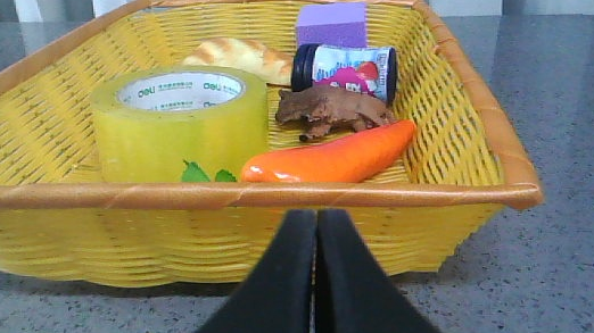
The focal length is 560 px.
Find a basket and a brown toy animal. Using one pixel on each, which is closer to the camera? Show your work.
Basket: pixel (228, 194), depth: about 20.7 cm
Brown toy animal: pixel (330, 108), depth: about 39.3 cm
Compare the depths: 20.7 < 39.3
Closer to the camera: basket
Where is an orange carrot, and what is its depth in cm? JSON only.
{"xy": [330, 156], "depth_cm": 30.7}
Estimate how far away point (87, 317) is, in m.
0.26
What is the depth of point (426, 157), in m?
0.33
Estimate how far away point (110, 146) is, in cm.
32.4
